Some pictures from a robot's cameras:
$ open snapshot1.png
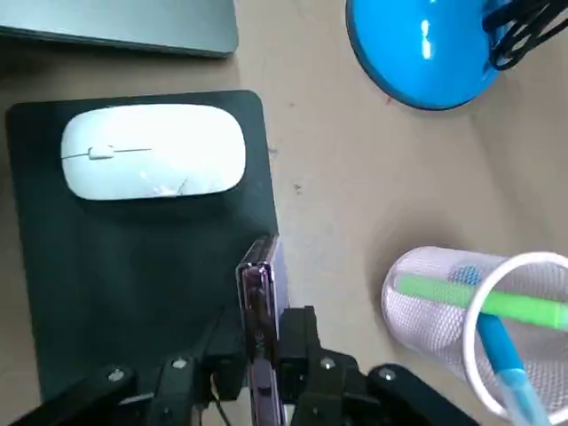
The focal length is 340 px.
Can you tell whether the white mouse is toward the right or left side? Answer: left
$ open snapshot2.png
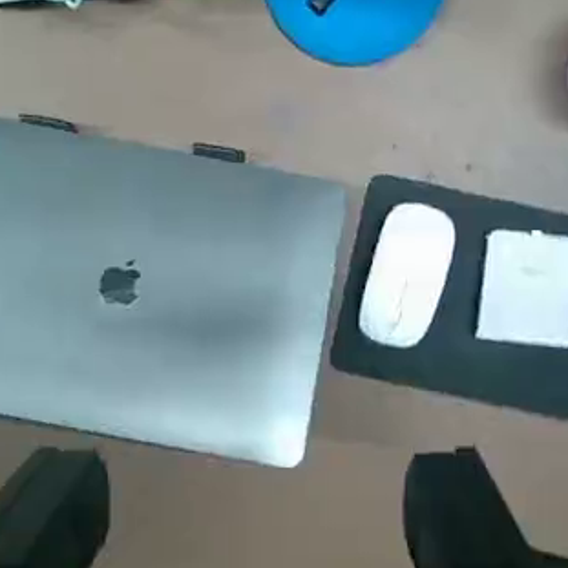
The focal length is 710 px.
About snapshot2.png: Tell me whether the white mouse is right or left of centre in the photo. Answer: right
